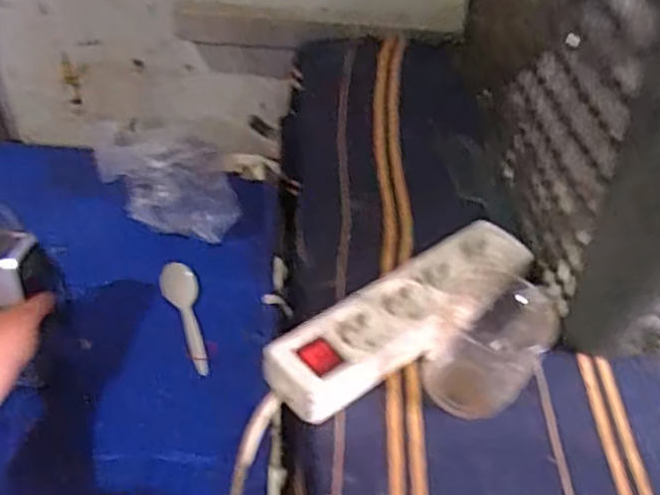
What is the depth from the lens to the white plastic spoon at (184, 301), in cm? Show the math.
Opposite edges: (176, 261), (199, 375)
Real size across the line of sight ≈ 12.3 cm
Apparent size = √((199 − 176)² + (375 − 261)²) = 116 px
Focal length ≈ 670 px
Depth = focal length × real size / apparent size = 670 × 12.3 / 116 = 71.0 cm
